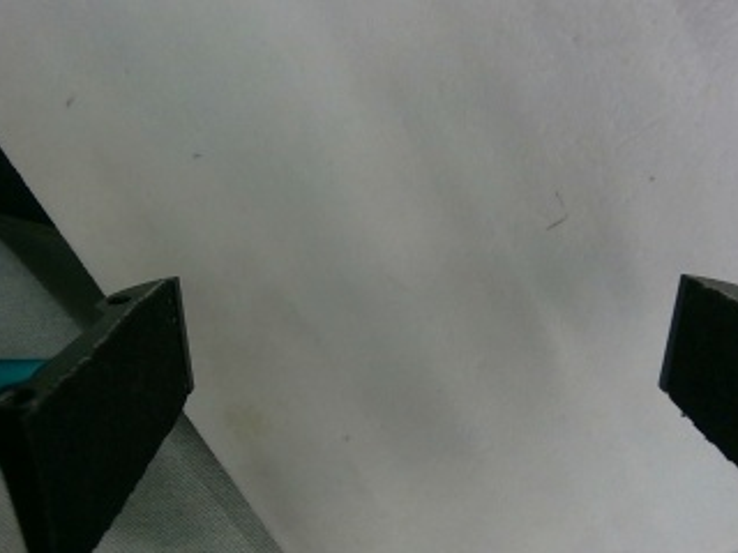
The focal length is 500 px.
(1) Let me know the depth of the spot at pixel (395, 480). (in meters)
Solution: 0.127
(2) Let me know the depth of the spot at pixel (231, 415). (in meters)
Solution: 0.122
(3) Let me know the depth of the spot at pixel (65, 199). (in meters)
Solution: 0.110
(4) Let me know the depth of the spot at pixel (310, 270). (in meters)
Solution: 0.114
